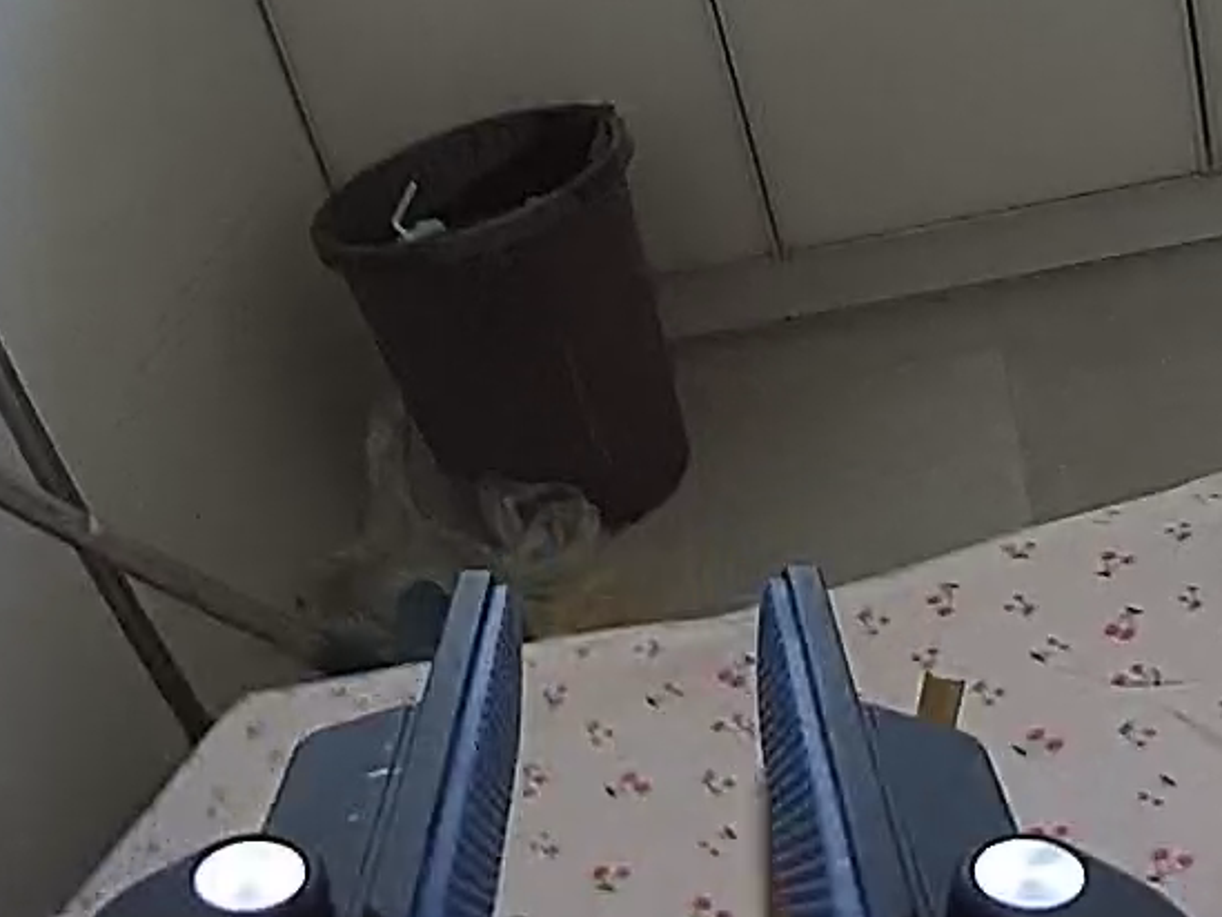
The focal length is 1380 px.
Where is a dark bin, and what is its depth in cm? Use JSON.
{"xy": [524, 341], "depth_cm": 100.8}
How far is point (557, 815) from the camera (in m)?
0.488
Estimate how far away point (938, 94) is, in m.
1.172
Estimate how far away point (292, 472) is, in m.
1.117
